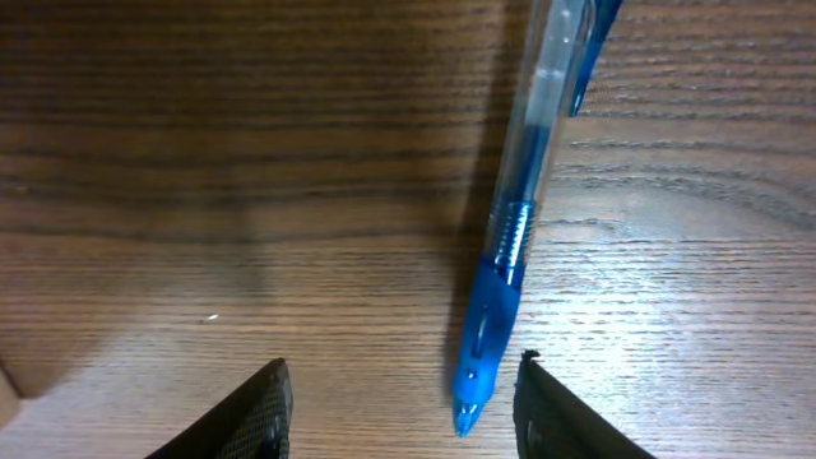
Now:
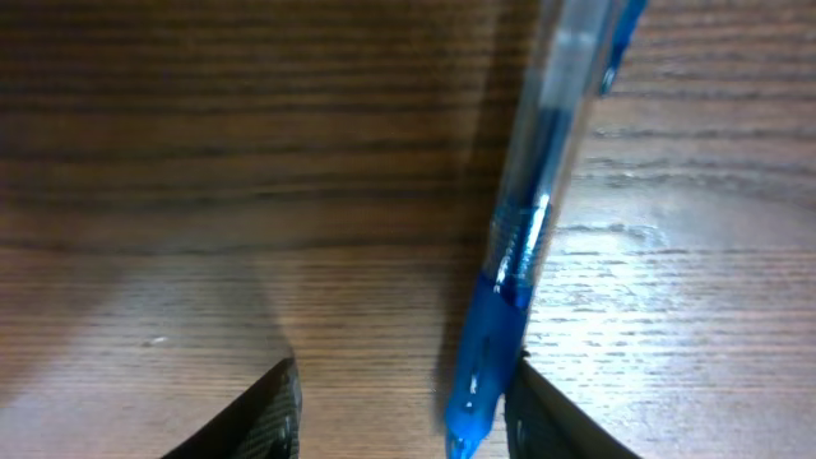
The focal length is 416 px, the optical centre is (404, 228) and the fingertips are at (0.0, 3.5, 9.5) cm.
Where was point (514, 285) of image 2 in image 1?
[508, 265]
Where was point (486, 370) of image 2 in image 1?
[487, 339]
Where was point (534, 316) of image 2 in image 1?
[527, 297]
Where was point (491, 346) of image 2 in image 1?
[491, 319]
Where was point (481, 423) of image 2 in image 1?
[483, 390]
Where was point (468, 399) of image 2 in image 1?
[472, 367]
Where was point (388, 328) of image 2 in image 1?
[404, 307]
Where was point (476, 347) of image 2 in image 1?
[478, 321]
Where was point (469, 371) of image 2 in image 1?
[473, 342]
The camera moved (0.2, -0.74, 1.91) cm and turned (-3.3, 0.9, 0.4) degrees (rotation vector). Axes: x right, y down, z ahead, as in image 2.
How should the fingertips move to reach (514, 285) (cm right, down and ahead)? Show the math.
Same point in image 1: (508, 265)
Lens distortion: small
Without the rotation = (508, 265) rotated by (3.3, -0.9, -0.4) degrees = (501, 240)
Disparity in y = 240 − 285 = -45 px
Pixels from centre = 240 − 228 = 12 px
Depth = (focal length × move down − pixels from centre × move ahead) ÷ disparity = (416 × (-0.74) − 12 × 1.91) ÷ (-45) = (-307.84 − 22.92) ÷ (-45) = -330.76 ÷ (-45) = 7.4 cm
Right of the camera = (x − centre x) × depth ÷ focal length = (514 − 404) × 7.4 ÷ 416 = 2.0 cm
Down from the camera = (y − centre y) × depth ÷ focal length = (285 − 228) × 7.4 ÷ 416 = 1.0 cm
From the fingertips = (right, down, depth) − fingertips = (2.0, 1.0, 7.4) − (0.0, 3.5, 9.5) = (2.0, -2.5, -2.1) cm
Is that point where the fingertips would close? no
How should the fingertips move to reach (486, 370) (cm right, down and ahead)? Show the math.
Same point in image 1: (487, 339)
Lens distortion: small
Without the rotation = (487, 339) rotated by (3.3, -0.9, -0.4) degrees = (480, 313)
Disparity in y = 313 − 370 = -57 px
Pixels from centre = 313 − 228 = 85 px
Depth = (focal length × move down − pixels from centre × move ahead) ÷ disparity = (416 × (-0.74) − 85 × 1.91) ÷ (-57) = (-307.84 − 162.35) ÷ (-57) = -470.19 ÷ (-57) = 8.2 cm
Right of the camera = (x − centre x) × depth ÷ focal length = (486 − 404) × 8.2 ÷ 416 = 1.6 cm
Down from the camera = (y − centre y) × depth ÷ focal length = (370 − 228) × 8.2 ÷ 416 = 2.8 cm
From the fingertips = (right, down, depth) − fingertips = (1.6, 2.8, 8.2) − (0.0, 3.5, 9.5) = (1.6, -0.7, -1.3) cm
Is that point where the fingertips would close? maybe
